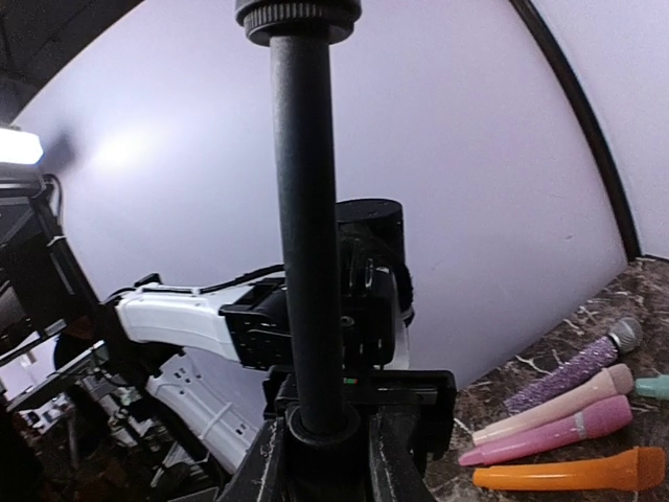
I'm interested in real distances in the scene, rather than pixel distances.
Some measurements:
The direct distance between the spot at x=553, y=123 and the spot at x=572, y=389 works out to 47.5 cm.
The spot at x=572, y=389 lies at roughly 39.0 cm from the camera.
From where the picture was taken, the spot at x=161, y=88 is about 54.4 cm away.
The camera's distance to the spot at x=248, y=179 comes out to 57.1 cm.
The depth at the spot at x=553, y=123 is 55.8 cm.
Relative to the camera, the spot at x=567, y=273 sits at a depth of 59.7 cm.
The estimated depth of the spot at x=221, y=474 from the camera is 63.5 cm.
